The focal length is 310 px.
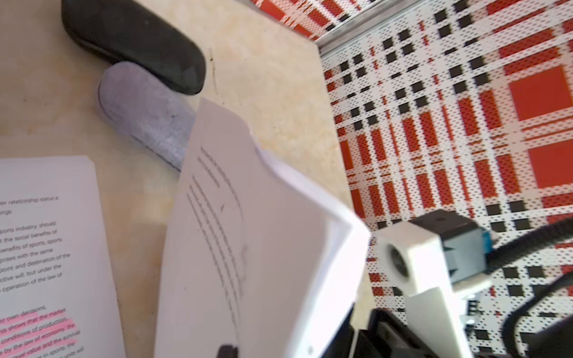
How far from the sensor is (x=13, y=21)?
224mm

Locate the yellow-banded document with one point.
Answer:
[244,248]

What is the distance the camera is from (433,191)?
0.70 m

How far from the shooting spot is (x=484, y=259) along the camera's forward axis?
7.58 inches

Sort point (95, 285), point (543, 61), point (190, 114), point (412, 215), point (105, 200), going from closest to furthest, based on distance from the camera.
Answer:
point (95, 285), point (105, 200), point (190, 114), point (543, 61), point (412, 215)

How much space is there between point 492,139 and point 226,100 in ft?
1.68

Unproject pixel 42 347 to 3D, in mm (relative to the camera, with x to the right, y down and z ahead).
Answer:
(-179, 116, 197)

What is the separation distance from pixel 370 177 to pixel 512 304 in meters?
0.34

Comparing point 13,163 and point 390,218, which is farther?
point 390,218

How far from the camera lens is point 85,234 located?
0.777 ft

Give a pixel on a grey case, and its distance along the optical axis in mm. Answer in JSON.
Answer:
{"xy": [145, 120], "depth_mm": 272}

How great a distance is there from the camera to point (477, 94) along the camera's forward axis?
0.66 metres

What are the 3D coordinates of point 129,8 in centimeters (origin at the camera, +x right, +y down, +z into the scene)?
(-15.4, -15.6, 28.3)

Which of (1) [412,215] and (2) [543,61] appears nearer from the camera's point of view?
(2) [543,61]

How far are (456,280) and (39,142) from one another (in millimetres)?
306

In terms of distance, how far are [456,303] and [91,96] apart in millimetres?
320

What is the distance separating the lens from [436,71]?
69.3cm

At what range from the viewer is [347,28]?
75.2 centimetres

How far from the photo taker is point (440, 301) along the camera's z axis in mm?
190
